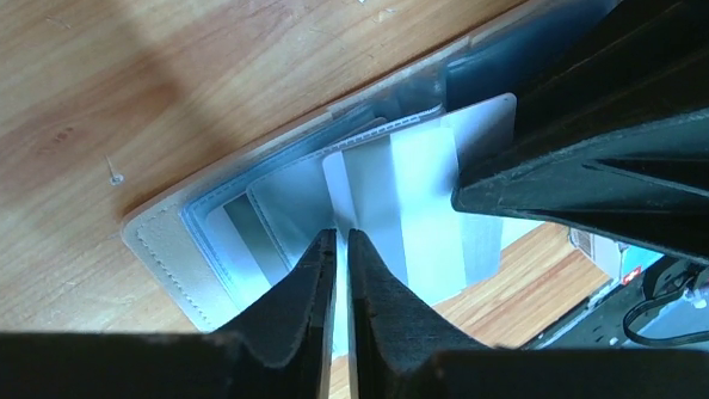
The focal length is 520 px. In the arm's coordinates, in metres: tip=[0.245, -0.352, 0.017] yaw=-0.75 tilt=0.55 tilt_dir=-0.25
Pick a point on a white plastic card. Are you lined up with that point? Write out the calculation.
White plastic card: pixel (427, 196)
Going straight down, the gripper lands at: (324, 218)
Error right in the picture: about 0.023 m
Error up in the picture: about 0.013 m
Picture right, in the arm's axes = (cos(yaw), sin(yaw)) = (cos(-0.75), sin(-0.75)) = (0.732, -0.682)
Picture up, in the arm's axes = (-sin(yaw), cos(yaw)) = (0.682, 0.732)
Move = error right * picture right + error up * picture up = 0.023 * (0.732, -0.682) + 0.013 * (0.682, 0.732) = (0.026, -0.006) m
Goal = tip + move = (0.245, -0.352) + (0.026, -0.006) = (0.271, -0.358) m
Distance to move = sqrt(0.026^2 + (-0.006)^2) = 0.027 m
Lined up (within 0.02 m)? 0.027 >= 0.02, so no
